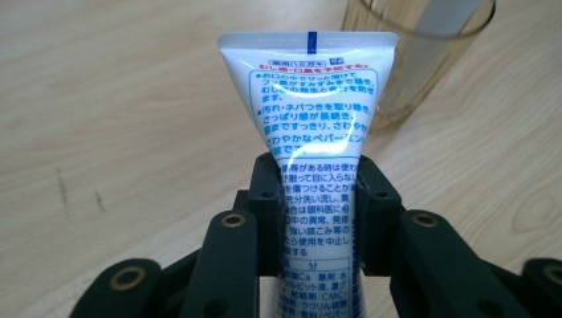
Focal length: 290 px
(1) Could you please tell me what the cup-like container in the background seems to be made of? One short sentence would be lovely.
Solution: It seems to be made of clear glass or plastic.
(2) Measure the spot at [114, 253] to the tube at [312, 119], straight line. Answer in inches. No need to be exact. Format: JSON
Solution: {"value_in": 7}
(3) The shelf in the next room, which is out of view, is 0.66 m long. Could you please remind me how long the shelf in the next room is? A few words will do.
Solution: 0.66 m long
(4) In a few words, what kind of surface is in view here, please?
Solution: A light wood-grain surface
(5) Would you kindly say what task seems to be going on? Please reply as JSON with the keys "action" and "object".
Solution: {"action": "gripping", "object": "white tube with blue Japanese text"}
(6) How far would I have to move to get from the spot at [198, 96] to the spot at [354, 64] in a straight line (inches)? No need to be exact. Format: JSON
Solution: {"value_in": 7}
